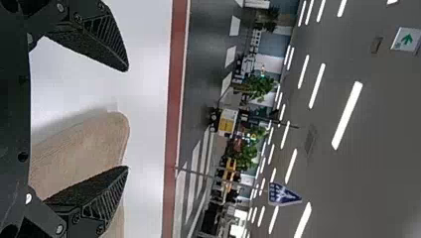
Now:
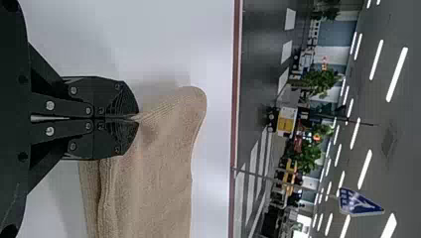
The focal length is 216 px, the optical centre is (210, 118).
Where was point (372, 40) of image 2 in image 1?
[301, 54]
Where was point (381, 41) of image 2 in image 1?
[308, 56]
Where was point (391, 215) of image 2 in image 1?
[308, 204]
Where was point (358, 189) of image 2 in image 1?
[286, 184]
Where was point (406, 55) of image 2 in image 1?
[324, 70]
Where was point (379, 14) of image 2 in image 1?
[308, 33]
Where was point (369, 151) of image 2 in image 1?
[295, 150]
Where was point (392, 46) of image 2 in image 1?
[315, 61]
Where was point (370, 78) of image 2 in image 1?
[298, 87]
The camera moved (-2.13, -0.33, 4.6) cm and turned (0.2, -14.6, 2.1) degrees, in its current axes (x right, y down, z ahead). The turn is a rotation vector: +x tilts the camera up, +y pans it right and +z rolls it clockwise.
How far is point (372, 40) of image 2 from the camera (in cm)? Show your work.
In image 1: (301, 54)
Lens distortion: small
Corrected for the turn = (301, 54) rotated by (-0.2, 14.6, -2.1) degrees = (372, 40)
Parallax in x = 372 - 372 = 0 px, too small to triangulate
Depth ≈ 797.0 cm
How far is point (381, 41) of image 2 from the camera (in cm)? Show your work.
In image 1: (308, 56)
Lens distortion: small
Corrected for the turn = (308, 56) rotated by (-0.2, 14.6, -2.1) degrees = (382, 41)
Parallax in x = 382 - 381 = 1 px, too small to triangulate
Depth ≈ 676.3 cm
